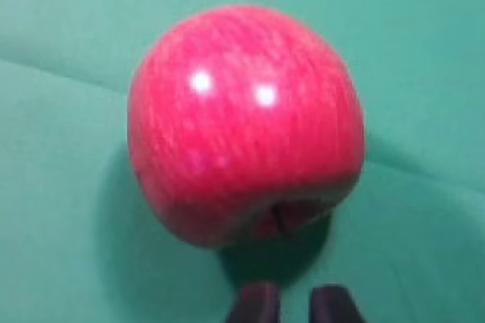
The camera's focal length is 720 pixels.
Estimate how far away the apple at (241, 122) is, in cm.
22.5
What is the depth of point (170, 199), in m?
0.216
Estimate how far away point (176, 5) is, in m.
0.307
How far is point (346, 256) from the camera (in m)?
0.271
